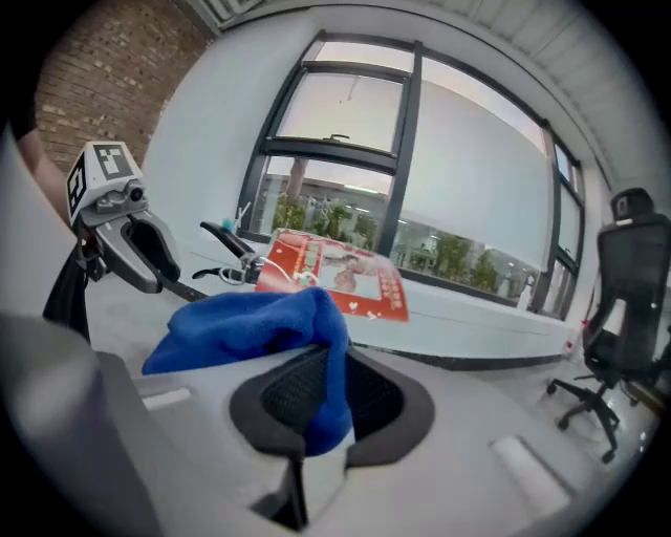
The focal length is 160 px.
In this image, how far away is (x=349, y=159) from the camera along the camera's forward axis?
2.759 feet

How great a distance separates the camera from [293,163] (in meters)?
0.93

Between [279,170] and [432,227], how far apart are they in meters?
1.09

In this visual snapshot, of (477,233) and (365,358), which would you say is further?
(477,233)

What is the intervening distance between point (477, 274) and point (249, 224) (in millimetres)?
1666

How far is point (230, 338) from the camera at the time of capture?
3.21 inches

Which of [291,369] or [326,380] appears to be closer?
[291,369]

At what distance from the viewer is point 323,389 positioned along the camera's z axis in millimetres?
90

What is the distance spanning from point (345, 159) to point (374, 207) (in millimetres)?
345

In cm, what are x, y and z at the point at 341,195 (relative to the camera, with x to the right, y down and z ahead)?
(2.4, -45.6, 94.0)

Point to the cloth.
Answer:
(253, 326)

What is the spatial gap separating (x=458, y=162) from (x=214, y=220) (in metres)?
1.57

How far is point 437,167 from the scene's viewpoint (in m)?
0.82

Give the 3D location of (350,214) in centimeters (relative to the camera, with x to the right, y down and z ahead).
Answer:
(8.3, -33.4, 95.1)

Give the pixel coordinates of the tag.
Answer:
(336,273)

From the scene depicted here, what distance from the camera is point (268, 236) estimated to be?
0.94 m

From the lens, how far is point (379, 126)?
806 mm

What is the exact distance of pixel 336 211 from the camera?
3.143ft

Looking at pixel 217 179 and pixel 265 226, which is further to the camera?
pixel 265 226
